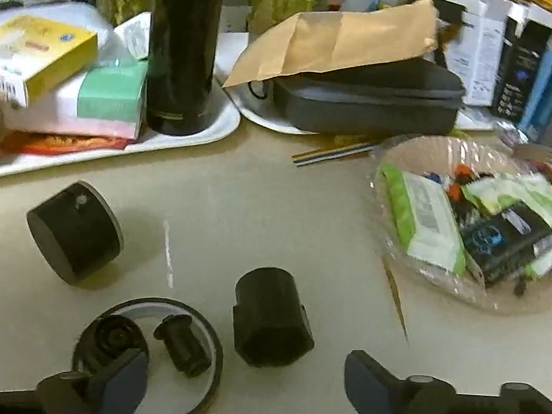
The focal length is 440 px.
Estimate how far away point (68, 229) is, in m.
0.244
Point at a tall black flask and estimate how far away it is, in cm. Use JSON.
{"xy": [187, 15], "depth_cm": 33.7}
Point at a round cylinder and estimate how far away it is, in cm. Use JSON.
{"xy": [75, 241], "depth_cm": 24.7}
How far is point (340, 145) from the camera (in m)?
0.440
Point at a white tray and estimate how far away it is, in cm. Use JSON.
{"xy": [196, 138], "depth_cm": 39.4}
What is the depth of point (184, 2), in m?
0.329
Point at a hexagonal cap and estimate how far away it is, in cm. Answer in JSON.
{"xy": [272, 317], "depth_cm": 23.7}
